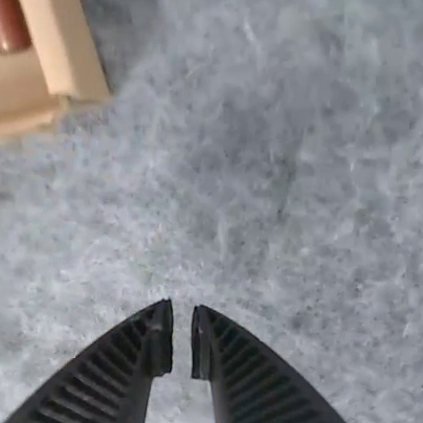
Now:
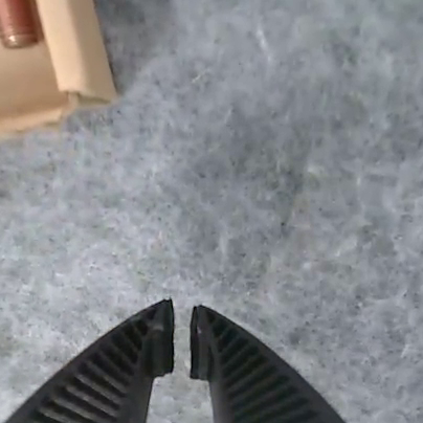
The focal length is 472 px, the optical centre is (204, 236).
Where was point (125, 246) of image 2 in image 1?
[125, 240]
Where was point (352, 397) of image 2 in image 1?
[357, 378]
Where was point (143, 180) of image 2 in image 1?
[140, 176]
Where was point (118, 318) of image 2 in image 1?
[122, 311]
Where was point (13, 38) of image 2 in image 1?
[5, 46]
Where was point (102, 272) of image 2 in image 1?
[105, 267]
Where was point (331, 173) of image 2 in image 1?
[324, 159]
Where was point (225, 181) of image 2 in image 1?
[220, 173]
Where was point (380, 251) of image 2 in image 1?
[378, 233]
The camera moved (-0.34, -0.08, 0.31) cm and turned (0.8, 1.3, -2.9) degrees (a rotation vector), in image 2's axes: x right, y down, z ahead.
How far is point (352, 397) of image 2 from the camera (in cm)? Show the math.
Same point in image 1: (357, 378)
Lens distortion: small
Without the rotation = (357, 378) rotated by (-0.8, -1.3, 2.9) degrees = (338, 391)
Parallax in x = 338 - 352 = -14 px
Pixels from centre = 338 - 204 = 134 px
Depth = (focal length × move right - pixels from centre × move ahead) / parallax = (472 × (-0.34) - 134 × 0.31) / (-14) = (-160.48 - 41.54) / (-14) = -202.02 / (-14) = 14.4 cm
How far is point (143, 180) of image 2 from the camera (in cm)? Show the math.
Same point in image 1: (140, 176)
Lens distortion: small
Without the rotation = (140, 176) rotated by (-0.8, -1.3, 2.9) degrees = (132, 179)
Parallax in x = 132 - 143 = -11 px
Pixels from centre = 132 - 204 = -72 px
Depth = (focal length × move right - pixels from centre × move ahead) / parallax = (472 × (-0.34) - (-72) × 0.31) / (-11) = (-160.48 - (-22.32)) / (-11) = -138.16 / (-11) = 12.6 cm
